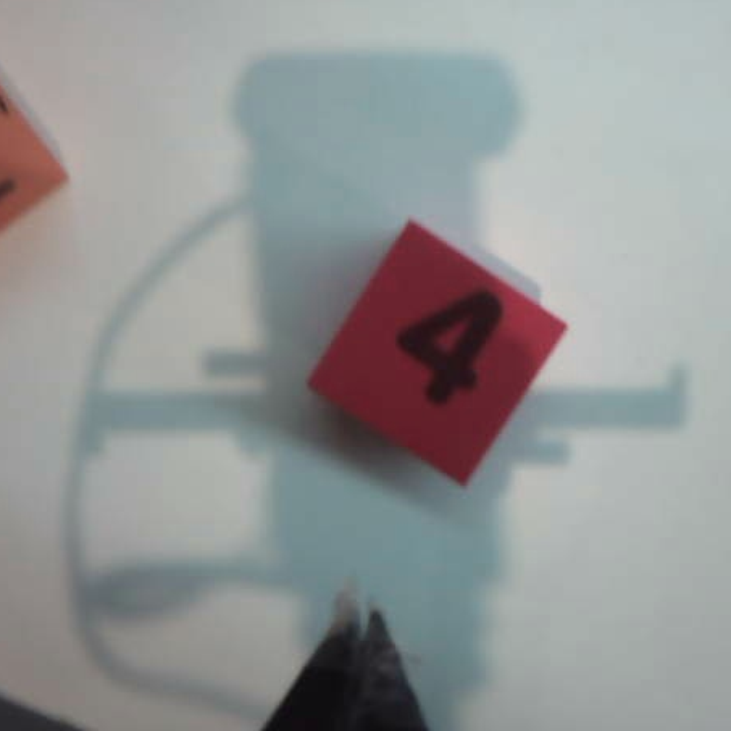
Camera distance of the red block at (441,347)? Report lengths in mm. Leave out the unit.
191
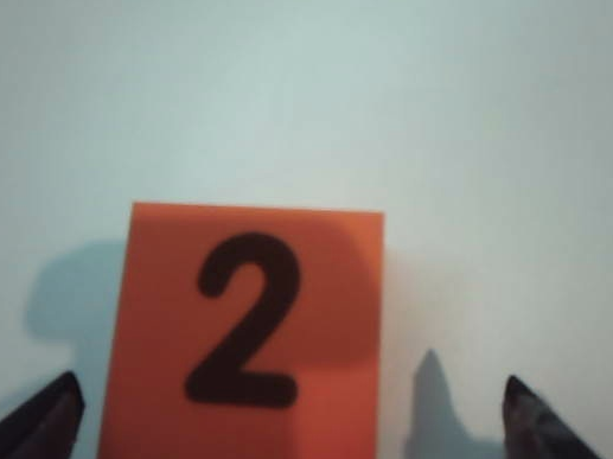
Camera distance of the orange block at (244,350)? Report lengths in mm. Leave out the unit.
101
